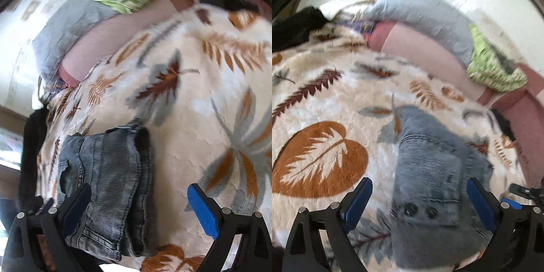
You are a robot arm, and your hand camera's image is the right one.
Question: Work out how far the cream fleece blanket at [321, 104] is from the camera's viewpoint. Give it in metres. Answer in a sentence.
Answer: Relative to the camera, the cream fleece blanket at [321, 104] sits at a depth of 0.192 m.

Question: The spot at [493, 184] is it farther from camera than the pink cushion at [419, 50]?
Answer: No

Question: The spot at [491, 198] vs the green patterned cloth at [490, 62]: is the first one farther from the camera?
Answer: No

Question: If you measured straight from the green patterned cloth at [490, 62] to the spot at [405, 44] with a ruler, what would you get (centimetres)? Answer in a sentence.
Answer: The distance from the green patterned cloth at [490, 62] to the spot at [405, 44] is 42.4 cm.

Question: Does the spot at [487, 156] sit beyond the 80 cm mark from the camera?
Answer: No

